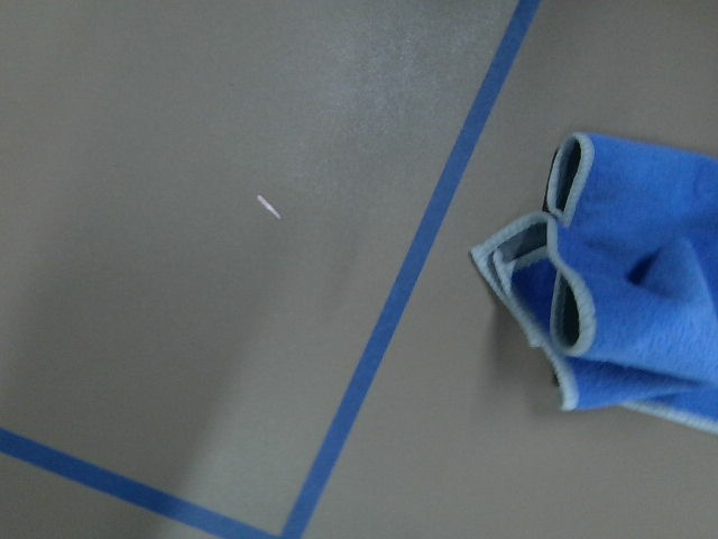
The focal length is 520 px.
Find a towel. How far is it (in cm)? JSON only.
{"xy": [642, 201], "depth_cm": 26.3}
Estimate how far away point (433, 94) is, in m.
0.26
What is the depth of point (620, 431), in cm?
27.0
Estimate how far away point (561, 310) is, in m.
0.24
